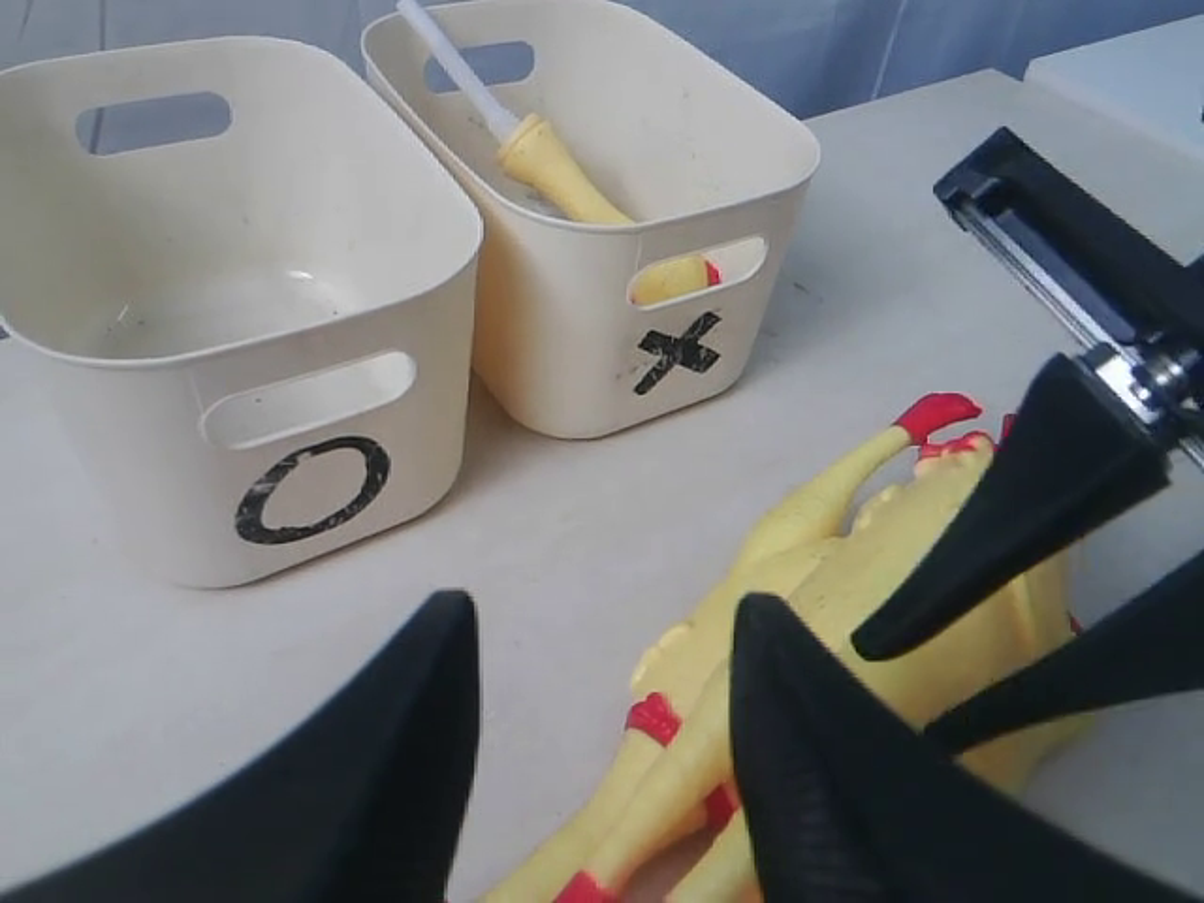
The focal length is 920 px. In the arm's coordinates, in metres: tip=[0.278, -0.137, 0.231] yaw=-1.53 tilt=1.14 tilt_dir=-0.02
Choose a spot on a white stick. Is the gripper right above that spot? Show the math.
White stick: at (555, 172)
Spot straight below the gripper: below the picture
Offset right in the picture ≈ -0.005 m
Offset up in the picture ≈ 0.405 m
Picture right, in the arm's axes = (cos(yaw), sin(yaw)) = (cos(-1.53), sin(-1.53)) = (0.041, -0.999)
Picture up, in the arm's axes = (-sin(yaw), cos(yaw)) = (0.999, 0.041)
Move = offset right * picture right + offset up * picture up = -0.005 * (0.041, -0.999) + 0.405 * (0.999, 0.041) = (0.404, 0.022) m
Target = tip + move = (0.278, -0.137) + (0.404, 0.022) = (0.682, -0.115) m
Length of the move = sqrt(0.404^2 + 0.022^2) = 0.405 m
Lined up (within 0.02 m)? 0.405 >= 0.02, so no
